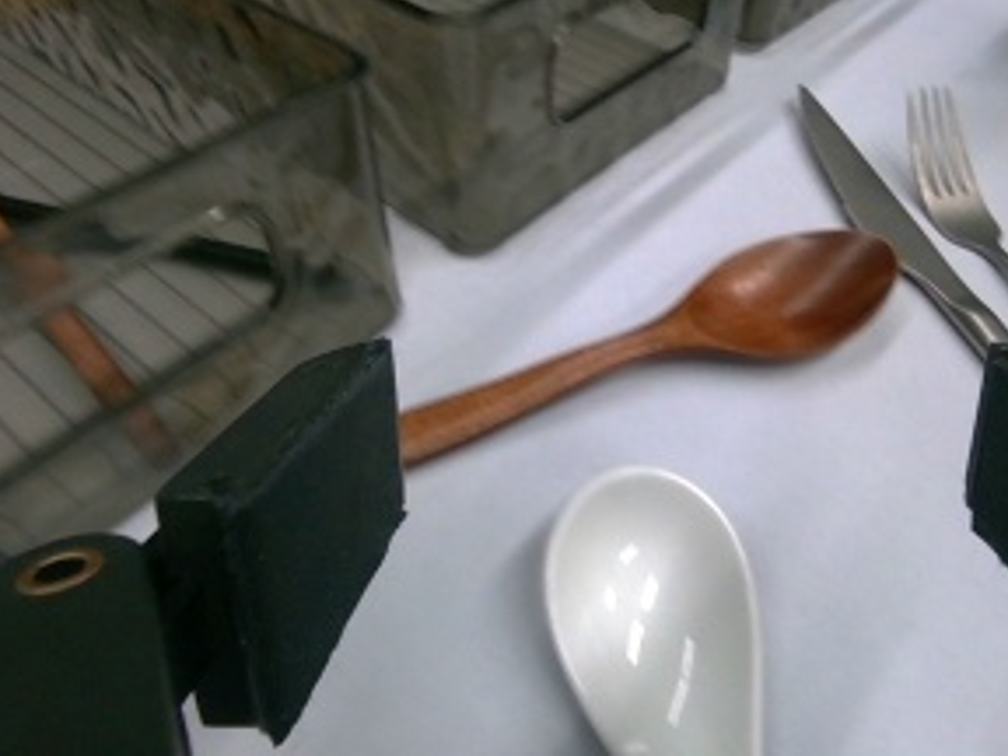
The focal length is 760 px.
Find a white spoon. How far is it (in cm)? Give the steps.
Location: (652, 610)
Edge pixels: (547, 612), (754, 612)
Apparent size = 754 - 547 = 207 px
Real size: about 4.2 cm
Depth = focal length * real size / apparent size = 760 * 4.2 / 207 = 15.4 cm
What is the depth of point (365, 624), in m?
0.160
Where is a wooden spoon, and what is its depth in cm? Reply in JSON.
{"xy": [792, 292], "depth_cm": 21.7}
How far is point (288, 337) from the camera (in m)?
0.182
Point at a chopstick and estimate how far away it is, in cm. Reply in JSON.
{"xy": [75, 341], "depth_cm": 18.9}
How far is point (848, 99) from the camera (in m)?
0.316
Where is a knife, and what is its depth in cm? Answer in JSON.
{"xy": [869, 204], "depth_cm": 26.0}
